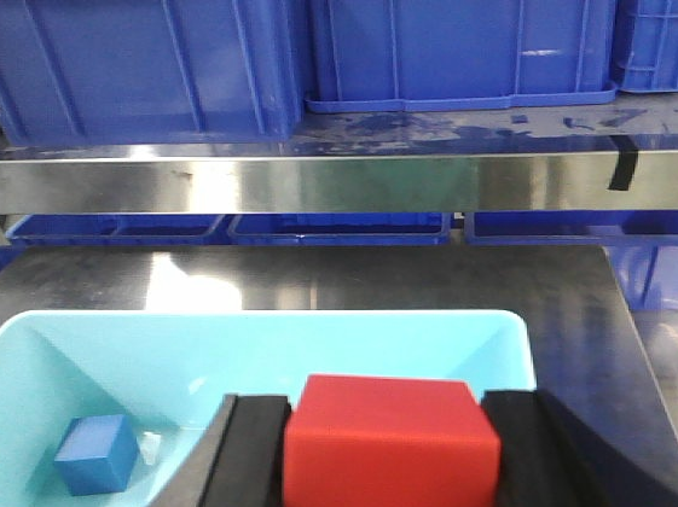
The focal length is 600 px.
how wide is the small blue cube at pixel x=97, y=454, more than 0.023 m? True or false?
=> true
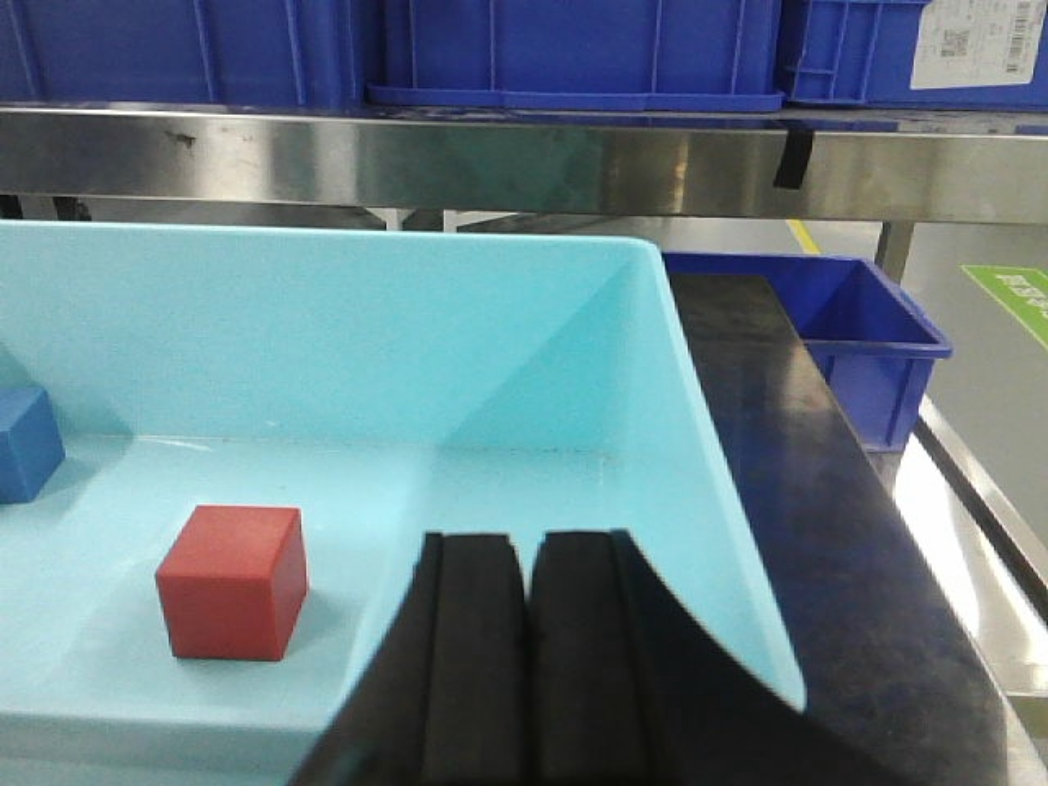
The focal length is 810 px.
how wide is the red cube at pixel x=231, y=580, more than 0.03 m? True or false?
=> true
